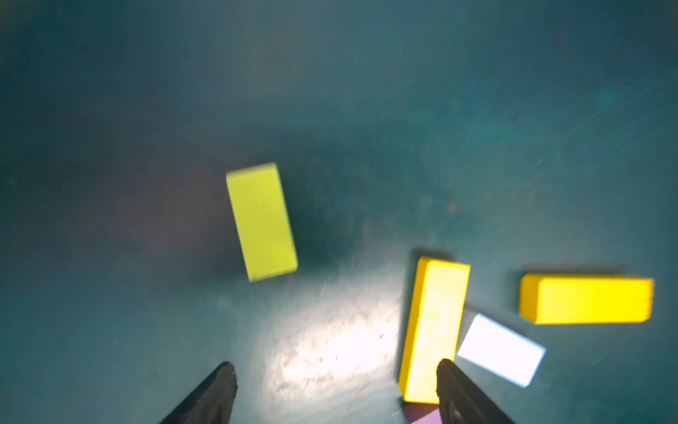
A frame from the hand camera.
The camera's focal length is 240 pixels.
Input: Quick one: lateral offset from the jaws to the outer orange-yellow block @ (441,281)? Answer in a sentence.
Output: To line the gripper up with the outer orange-yellow block @ (441,281), it needs to move 71 mm to the right.
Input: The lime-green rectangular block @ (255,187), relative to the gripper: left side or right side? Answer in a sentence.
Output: From the hand's current position, the lime-green rectangular block @ (255,187) is to the left.
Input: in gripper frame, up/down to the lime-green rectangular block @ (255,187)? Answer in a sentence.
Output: Seen from the wrist camera, the lime-green rectangular block @ (255,187) sits off the gripper axis vertically, at 44 mm up.
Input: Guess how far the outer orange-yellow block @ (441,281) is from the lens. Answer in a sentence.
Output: The depth at the outer orange-yellow block @ (441,281) is 158 mm.
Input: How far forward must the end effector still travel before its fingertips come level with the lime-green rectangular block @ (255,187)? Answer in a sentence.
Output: Moving straight along its axis, the tool tip reaches the level of the lime-green rectangular block @ (255,187) after 70 mm.
